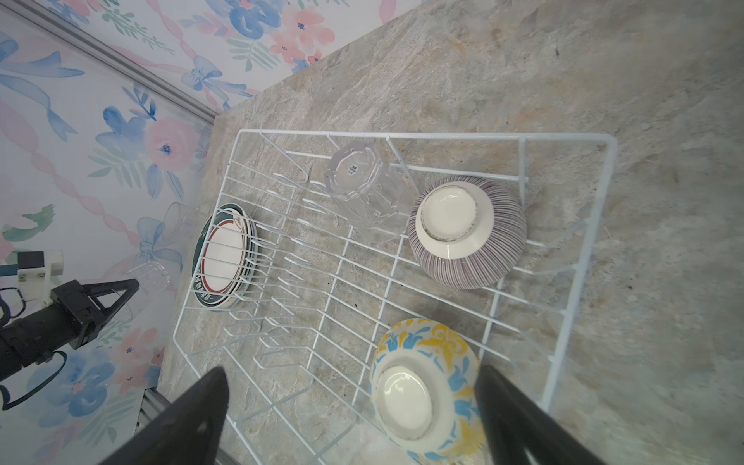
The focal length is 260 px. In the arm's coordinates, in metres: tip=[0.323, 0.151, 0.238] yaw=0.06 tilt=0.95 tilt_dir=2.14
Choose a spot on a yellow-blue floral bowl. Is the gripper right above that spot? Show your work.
Yellow-blue floral bowl: pixel (424, 364)
Going straight down, the gripper lands at: (464, 345)
Offset right in the picture ≈ -0.026 m
Offset up in the picture ≈ -0.012 m
Picture right, in the arm's axes = (cos(yaw), sin(yaw)) = (cos(0.06), sin(0.06)) = (0.998, 0.060)
Picture up, in the arm's axes = (-sin(yaw), cos(yaw)) = (-0.060, 0.998)
Move = offset right * picture right + offset up * picture up = -0.026 * (0.998, 0.060) + (-0.012) * (-0.060, 0.998) = (-0.025, -0.014) m
Target = tip + move = (0.323, 0.151) + (-0.025, -0.014) = (0.298, 0.137) m
Distance to move = sqrt((-0.025)^2 + (-0.014)^2) = 0.029 m
Lined up (within 0.02 m)? 0.029 >= 0.02, so no
